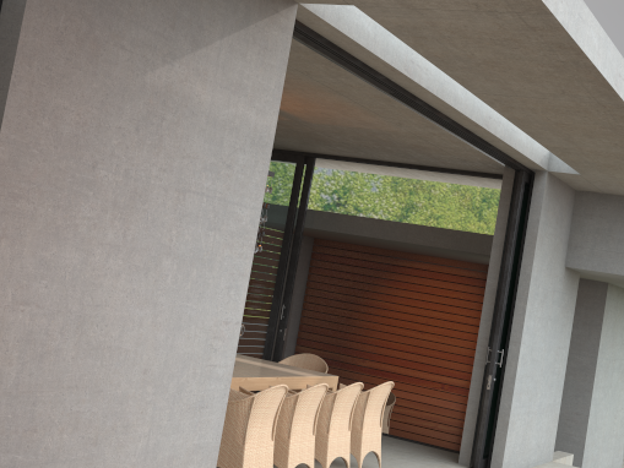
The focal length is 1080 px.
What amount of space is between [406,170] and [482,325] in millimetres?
2894

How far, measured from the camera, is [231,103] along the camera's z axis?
5.73 metres

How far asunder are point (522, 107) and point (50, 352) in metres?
4.74

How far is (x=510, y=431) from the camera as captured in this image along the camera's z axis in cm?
1167

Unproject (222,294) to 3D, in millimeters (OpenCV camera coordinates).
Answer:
(-489, 328, 5932)

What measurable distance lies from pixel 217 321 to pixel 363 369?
11.4 m

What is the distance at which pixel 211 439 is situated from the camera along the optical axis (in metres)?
6.05

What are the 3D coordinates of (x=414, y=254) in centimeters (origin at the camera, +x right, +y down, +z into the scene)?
(161, 31, 1700)

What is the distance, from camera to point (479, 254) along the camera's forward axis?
13.5m

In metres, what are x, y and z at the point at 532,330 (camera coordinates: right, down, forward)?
(2.41, 1.04, 11.96)

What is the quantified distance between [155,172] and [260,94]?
3.41 feet

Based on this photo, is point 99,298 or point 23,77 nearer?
point 23,77

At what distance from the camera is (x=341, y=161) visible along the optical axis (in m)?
14.1

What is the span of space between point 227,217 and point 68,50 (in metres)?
1.62

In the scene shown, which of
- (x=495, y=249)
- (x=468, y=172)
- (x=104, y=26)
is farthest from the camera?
(x=468, y=172)

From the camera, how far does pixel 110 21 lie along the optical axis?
15.6ft

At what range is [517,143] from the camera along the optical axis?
10541 millimetres

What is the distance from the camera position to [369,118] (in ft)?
33.2

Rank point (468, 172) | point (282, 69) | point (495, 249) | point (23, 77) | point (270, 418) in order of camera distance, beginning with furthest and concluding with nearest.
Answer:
point (468, 172) > point (495, 249) > point (270, 418) > point (282, 69) > point (23, 77)

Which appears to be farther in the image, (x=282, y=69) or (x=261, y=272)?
(x=261, y=272)

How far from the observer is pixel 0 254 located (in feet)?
14.2

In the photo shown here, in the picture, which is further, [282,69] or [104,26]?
[282,69]

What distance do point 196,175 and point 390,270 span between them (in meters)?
11.8
